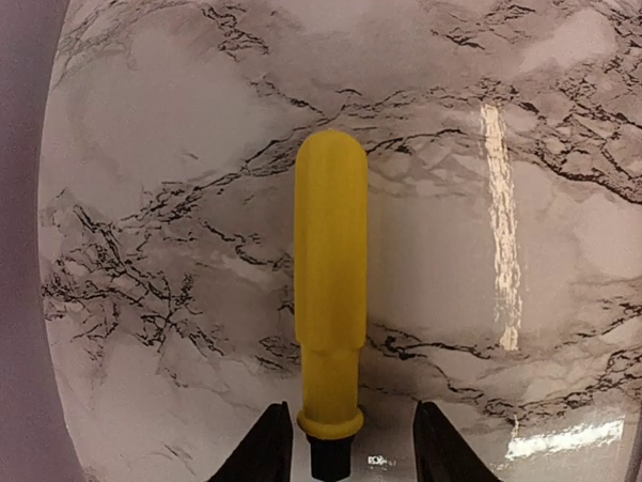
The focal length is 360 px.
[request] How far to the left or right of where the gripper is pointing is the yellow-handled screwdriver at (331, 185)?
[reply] 0.5 cm left, approximately.
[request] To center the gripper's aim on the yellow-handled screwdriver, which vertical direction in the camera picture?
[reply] Up, toward the yellow-handled screwdriver.
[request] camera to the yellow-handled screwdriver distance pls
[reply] Looks like 8.5 cm.
